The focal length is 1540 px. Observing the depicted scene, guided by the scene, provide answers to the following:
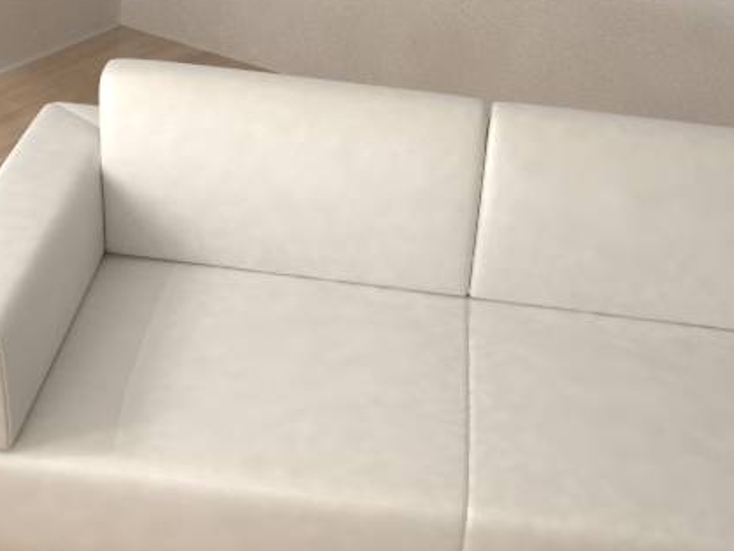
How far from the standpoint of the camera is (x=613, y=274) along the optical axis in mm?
2903

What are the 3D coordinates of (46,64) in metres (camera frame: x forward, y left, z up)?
(4.77, 1.00, 0.65)

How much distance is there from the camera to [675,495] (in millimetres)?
2487

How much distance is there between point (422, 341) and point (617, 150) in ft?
1.65

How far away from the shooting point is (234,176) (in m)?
2.88

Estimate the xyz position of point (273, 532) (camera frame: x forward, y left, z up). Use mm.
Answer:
(2453, 143, -379)

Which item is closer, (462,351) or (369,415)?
(369,415)

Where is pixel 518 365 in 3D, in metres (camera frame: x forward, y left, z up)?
(2.75, -0.26, -0.15)

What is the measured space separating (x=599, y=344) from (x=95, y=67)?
2439 mm

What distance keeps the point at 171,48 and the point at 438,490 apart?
2854 millimetres

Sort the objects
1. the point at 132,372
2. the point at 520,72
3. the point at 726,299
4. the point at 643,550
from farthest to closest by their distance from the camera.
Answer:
the point at 520,72
the point at 726,299
the point at 132,372
the point at 643,550

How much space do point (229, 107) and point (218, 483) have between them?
2.45 feet

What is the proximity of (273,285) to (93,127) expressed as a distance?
18.9 inches

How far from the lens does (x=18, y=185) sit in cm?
275

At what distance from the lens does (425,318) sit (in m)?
2.86

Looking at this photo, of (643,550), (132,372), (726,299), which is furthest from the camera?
(726,299)

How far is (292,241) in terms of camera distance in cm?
291

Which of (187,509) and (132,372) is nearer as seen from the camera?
(187,509)

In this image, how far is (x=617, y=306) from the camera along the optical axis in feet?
9.60

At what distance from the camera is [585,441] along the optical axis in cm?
257

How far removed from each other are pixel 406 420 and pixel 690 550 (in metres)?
0.47

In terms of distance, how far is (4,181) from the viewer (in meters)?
2.76
